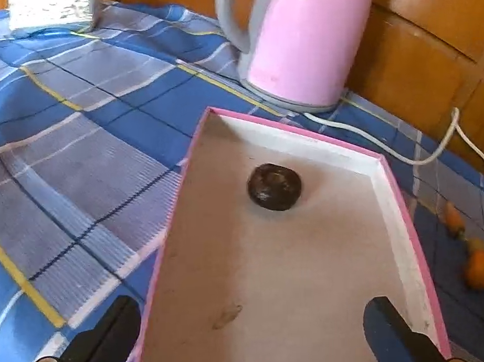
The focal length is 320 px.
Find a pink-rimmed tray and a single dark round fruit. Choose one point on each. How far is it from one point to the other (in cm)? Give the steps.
Pink-rimmed tray: at (406, 222), depth ~ 25.5 cm
Single dark round fruit: at (275, 186), depth ~ 24.6 cm
Offset across the image ~ 11.9 cm
Depth offset = 25.5 - 24.6 = 0.9 cm
Distance = sqrt(offset across the image**2 + depth offset**2) = sqrt(11.9**2 + 0.9**2) = 11.9 cm
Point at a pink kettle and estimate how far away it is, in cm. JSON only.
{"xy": [306, 18], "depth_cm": 31.1}
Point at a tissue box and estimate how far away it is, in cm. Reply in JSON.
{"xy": [57, 2], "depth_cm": 39.1}
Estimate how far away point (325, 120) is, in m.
0.401
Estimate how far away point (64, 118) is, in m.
0.281
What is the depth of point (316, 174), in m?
0.308
